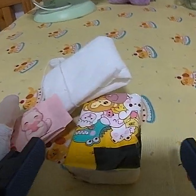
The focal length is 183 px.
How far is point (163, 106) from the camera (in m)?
0.18
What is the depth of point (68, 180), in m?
0.12
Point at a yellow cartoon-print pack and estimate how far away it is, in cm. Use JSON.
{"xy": [108, 138], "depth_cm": 12.8}
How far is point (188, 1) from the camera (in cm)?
44.8
